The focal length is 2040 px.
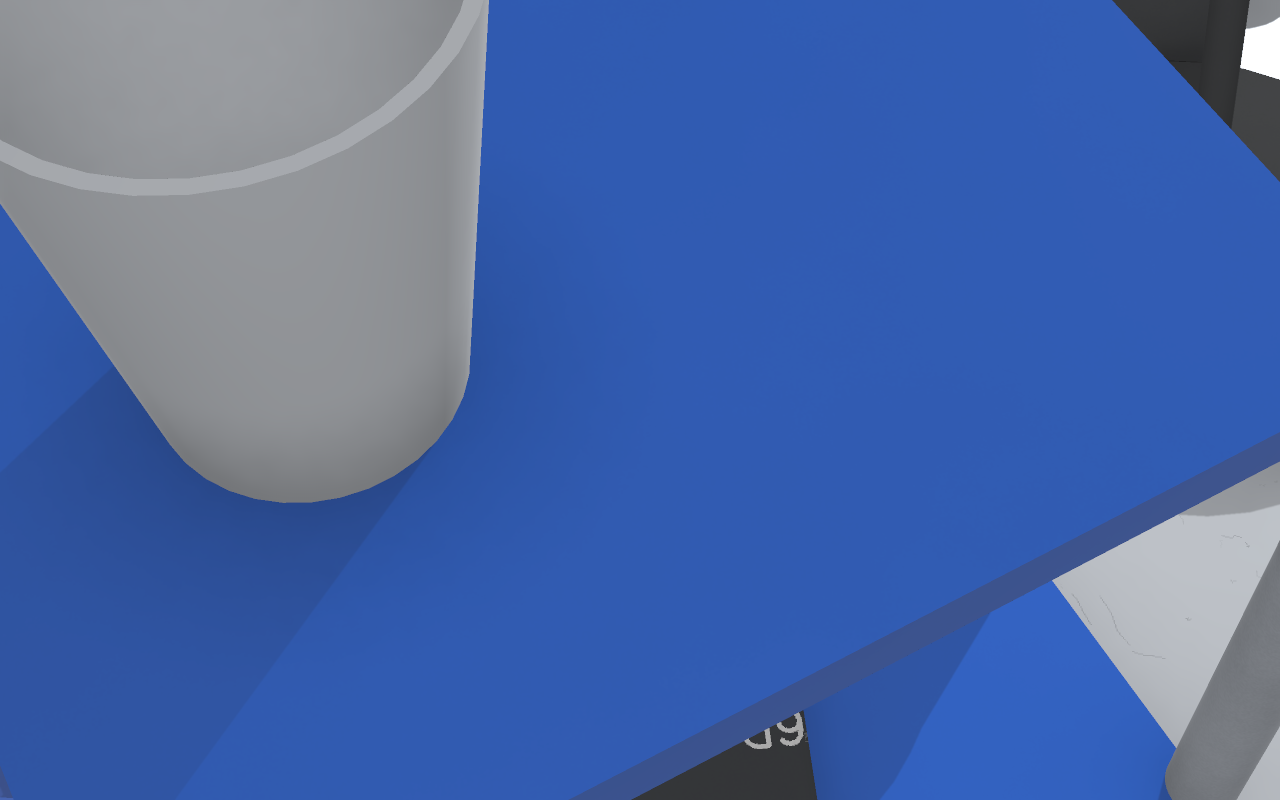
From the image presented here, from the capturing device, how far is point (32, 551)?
0.384 metres

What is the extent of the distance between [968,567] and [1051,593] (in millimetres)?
253

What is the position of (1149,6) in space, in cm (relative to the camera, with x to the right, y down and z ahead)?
(18.0, -13.9, 72.1)

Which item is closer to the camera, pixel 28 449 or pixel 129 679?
pixel 129 679

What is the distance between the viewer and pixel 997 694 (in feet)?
1.979

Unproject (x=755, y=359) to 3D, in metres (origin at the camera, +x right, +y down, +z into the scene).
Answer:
(0.023, -0.008, 0.404)

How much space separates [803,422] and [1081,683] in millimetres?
244

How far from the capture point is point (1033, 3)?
1.489ft

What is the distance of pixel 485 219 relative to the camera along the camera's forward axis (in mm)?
424

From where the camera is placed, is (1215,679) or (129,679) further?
(1215,679)

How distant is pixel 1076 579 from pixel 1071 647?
0.034m

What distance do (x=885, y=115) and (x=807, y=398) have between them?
74mm

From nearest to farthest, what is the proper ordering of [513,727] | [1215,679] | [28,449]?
1. [513,727]
2. [28,449]
3. [1215,679]

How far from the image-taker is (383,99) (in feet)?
1.254

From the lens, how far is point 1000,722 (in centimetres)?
59.8

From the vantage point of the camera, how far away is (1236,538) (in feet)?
2.119

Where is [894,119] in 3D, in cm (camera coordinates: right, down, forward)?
(5.4, -6.0, 43.7)

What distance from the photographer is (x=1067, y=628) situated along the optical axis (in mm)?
614

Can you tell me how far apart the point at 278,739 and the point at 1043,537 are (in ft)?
0.475

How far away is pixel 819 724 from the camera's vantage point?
1.966ft

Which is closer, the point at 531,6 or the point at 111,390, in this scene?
the point at 111,390

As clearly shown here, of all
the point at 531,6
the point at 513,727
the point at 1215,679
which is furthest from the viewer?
the point at 1215,679

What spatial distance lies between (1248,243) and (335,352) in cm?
19.2
